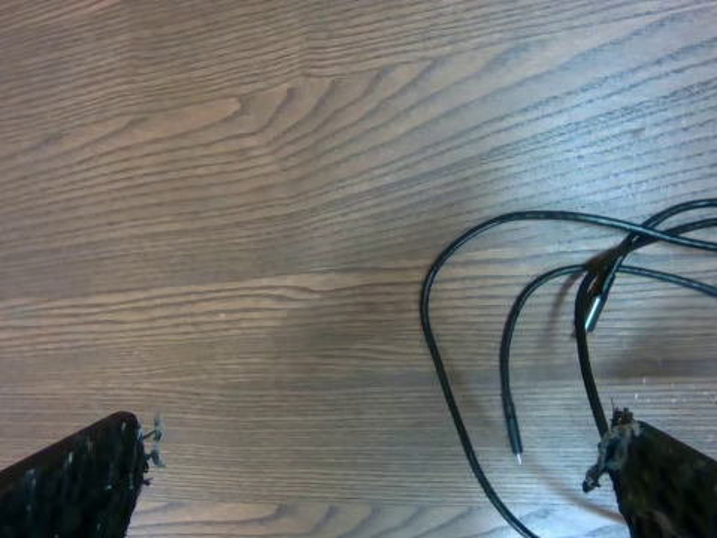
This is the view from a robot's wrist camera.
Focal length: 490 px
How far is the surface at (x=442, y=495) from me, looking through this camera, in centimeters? 31.3 cm.
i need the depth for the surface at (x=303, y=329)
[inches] 13.0 in.
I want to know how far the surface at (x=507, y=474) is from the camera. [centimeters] 30.1 cm.
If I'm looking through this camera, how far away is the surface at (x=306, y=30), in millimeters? 312 mm.
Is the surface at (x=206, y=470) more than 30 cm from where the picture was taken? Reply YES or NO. YES.
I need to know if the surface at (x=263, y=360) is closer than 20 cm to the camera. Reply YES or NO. NO.
